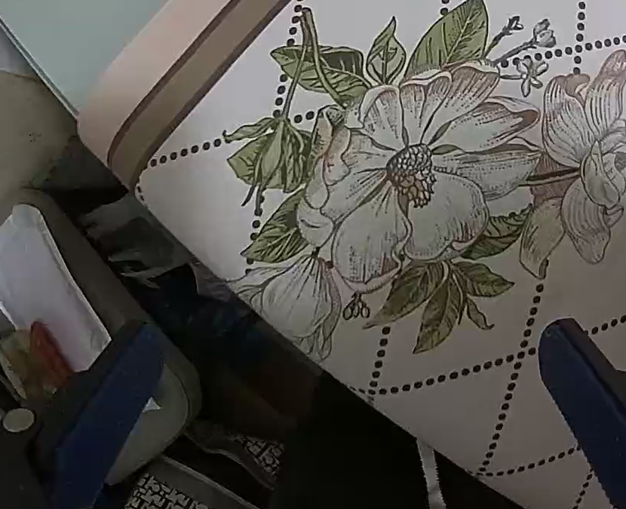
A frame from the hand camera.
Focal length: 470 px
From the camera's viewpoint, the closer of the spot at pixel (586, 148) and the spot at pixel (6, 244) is the spot at pixel (586, 148).
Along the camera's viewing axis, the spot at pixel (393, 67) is 16.4 centimetres out.
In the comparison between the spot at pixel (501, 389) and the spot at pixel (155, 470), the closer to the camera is the spot at pixel (501, 389).
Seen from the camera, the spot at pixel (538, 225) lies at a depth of 16.5 centimetres.
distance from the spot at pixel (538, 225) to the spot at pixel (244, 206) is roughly 11.6 centimetres
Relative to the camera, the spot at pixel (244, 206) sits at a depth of 18.2 centimetres.
